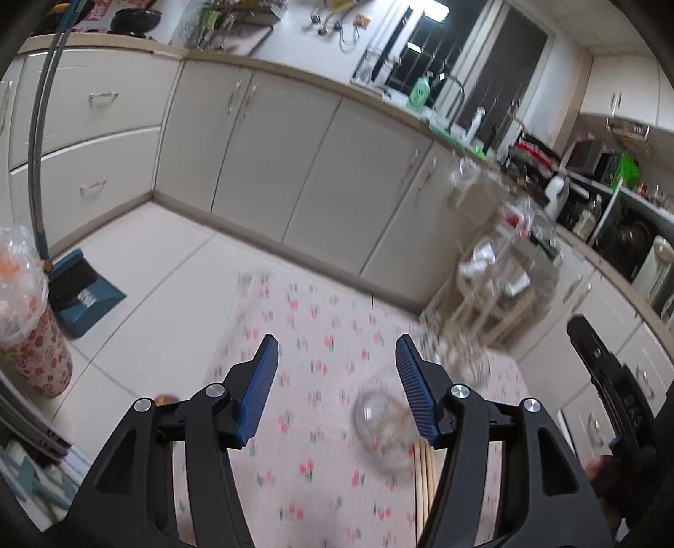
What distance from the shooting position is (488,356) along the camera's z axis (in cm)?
42.2

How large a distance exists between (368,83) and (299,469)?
1705mm

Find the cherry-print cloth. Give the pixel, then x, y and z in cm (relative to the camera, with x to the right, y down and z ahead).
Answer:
(312,363), at (-2.5, 9.7, 27.3)

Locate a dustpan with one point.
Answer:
(84, 291)

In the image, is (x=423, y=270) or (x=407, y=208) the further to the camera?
(x=423, y=270)

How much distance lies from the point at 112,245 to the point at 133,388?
65.5 cm

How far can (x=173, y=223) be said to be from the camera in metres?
1.077

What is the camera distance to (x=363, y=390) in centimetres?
27.2

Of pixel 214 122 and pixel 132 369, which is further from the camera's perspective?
pixel 214 122

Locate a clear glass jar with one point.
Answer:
(386,426)

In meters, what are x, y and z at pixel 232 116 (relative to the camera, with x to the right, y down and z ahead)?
(-0.434, -0.670, 0.897)

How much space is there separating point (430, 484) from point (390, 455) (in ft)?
0.194

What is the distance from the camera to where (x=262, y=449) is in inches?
6.81

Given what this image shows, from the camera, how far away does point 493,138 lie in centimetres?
118.3

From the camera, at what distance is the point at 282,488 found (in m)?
0.150

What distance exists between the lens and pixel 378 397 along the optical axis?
27.2 cm

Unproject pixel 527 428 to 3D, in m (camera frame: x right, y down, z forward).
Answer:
(0.057, 0.046, 0.050)

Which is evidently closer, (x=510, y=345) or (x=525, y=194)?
(x=525, y=194)

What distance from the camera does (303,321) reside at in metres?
0.316

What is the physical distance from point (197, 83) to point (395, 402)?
133.1 centimetres

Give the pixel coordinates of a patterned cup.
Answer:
(34, 350)
